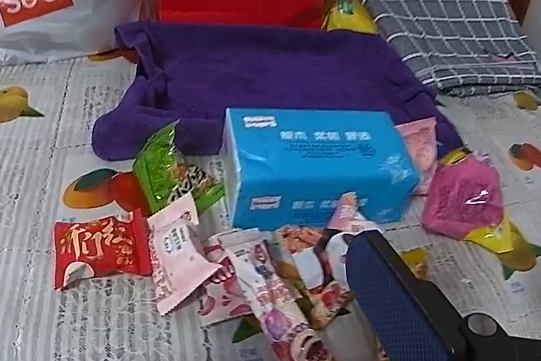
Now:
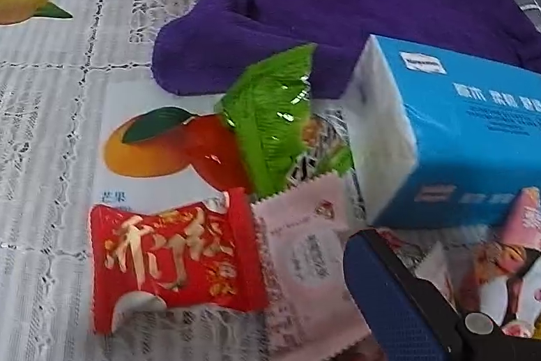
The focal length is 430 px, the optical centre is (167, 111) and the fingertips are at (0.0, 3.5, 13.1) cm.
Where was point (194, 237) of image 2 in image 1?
[107, 233]
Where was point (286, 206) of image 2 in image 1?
[164, 216]
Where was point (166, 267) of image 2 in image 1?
[91, 249]
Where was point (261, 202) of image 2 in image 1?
[152, 216]
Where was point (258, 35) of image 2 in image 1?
[156, 119]
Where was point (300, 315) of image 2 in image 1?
[169, 273]
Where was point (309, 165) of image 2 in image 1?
[182, 193]
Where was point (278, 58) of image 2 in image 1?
[160, 132]
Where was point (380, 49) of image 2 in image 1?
[230, 117]
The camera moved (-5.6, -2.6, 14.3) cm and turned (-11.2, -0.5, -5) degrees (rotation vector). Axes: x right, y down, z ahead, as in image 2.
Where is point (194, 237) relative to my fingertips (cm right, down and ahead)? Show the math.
In image 1: (107, 233)
Lens distortion: small
With the camera's turn undone = (107, 233) rotated by (11.2, 0.5, 5) degrees = (106, 141)
Disparity in y = 141 - 237 = -96 px
Pixels from centre = 141 - 111 = 30 px
Depth = (focal length × move down - pixels from centre × move ahead) / disparity = (430 × (-2.6) - 30 × 14.3) / (-96) = (-1118 - 429) / (-96) = -1547 / (-96) = 16.1 cm
Right of the camera ≈ 1.1 cm
Down from the camera ≈ 4.9 cm
Offset = (right, down, depth) - fingertips = (1.1, 4.9, 16.1) - (0.0, 3.5, 13.1) = (1.1, 1.4, 3.0) cm
Between the fingers? no
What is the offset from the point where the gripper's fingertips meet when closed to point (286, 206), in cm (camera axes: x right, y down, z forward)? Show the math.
In image 1: (164, 216)
Lens distortion: small
With the camera's turn undone = (164, 216) rotated by (11.2, 0.5, 5) degrees = (163, 130)
Disparity in x = 163 - 286 = -123 px
Pixels from centre = 163 - 167 = -4 px
Depth = (focal length × move right - pixels from centre × move ahead) / disparity = (430 × (-5.6) - (-4) × 14.3) / (-123) = (-2408 - (-57.2)) / (-123) = -2350.8 / (-123) = 19.1 cm
Right of the camera ≈ 5.5 cm
Down from the camera ≈ 4.4 cm
Offset = (right, down, depth) - fingertips = (5.5, 4.4, 19.1) - (0.0, 3.5, 13.1) = (5.5, 0.9, 6.0) cm
Between the fingers? no
